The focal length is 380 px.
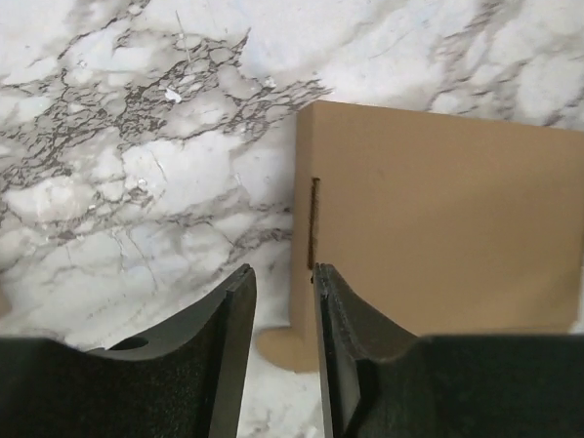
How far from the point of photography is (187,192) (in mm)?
218

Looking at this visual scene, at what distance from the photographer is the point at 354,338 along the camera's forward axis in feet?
0.250

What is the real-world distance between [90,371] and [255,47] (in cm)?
21.4

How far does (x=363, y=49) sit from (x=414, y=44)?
36 millimetres

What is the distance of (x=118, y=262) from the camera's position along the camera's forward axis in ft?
0.695

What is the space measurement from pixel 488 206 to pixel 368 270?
0.283ft

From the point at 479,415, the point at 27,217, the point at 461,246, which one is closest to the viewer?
the point at 479,415

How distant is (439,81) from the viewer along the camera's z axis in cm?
25.2

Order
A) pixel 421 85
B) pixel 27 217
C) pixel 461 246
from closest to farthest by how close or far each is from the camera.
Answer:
pixel 27 217, pixel 461 246, pixel 421 85

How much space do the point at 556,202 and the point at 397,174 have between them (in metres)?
0.116

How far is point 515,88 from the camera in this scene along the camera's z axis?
0.267 meters

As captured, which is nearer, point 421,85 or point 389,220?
point 389,220

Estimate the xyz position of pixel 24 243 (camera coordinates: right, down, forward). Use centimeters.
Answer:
(-13.8, 1.3, 20.0)

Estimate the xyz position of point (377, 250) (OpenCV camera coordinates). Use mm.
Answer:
(48, 18, 213)

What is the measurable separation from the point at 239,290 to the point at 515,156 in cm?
20.0

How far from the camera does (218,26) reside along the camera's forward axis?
215mm

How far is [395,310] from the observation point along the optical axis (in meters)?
0.218

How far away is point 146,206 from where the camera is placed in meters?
0.213

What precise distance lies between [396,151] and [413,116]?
0.88 inches

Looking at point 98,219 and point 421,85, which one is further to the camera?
point 421,85

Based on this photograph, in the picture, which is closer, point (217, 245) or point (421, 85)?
point (217, 245)

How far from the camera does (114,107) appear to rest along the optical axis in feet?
0.674

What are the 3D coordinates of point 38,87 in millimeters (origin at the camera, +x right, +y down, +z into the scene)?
(-128, -67, 196)
